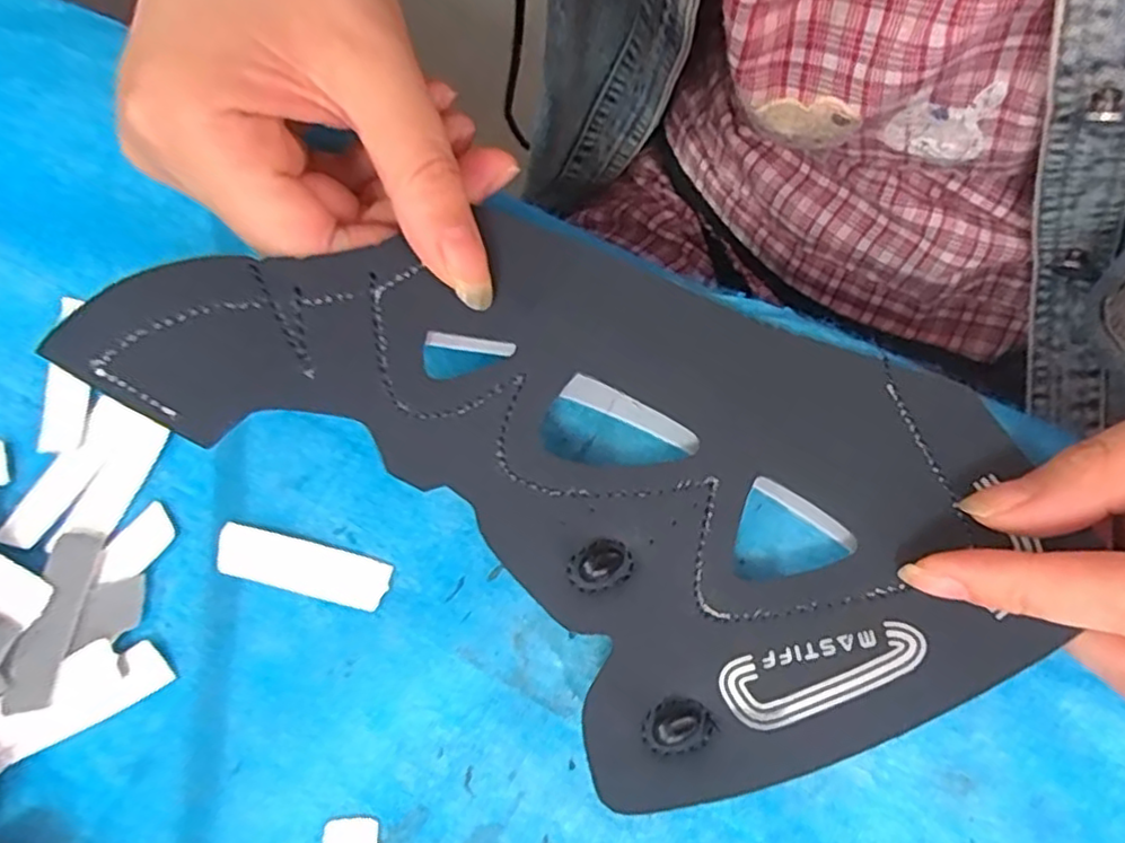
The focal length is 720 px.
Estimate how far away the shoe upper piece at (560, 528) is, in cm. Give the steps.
Edges: (43, 347), (1063, 640)
Actual size ≈ 24.8 cm
Size in the image = sqrt((1063 - 43)^2 + (640 - 347)^2) = 1061 px
Distance = focal length * actual size / size in the image = 720 * 24.8 / 1061 = 16.8 cm
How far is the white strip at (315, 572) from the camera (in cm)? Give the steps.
Edges: (217, 544), (388, 590)
Actual size ≈ 4.6 cm
Size in the image = sqrt((388 - 217)^2 + (590 - 544)^2) = 177 px
Distance = focal length * actual size / size in the image = 720 * 4.6 / 177 = 18.7 cm
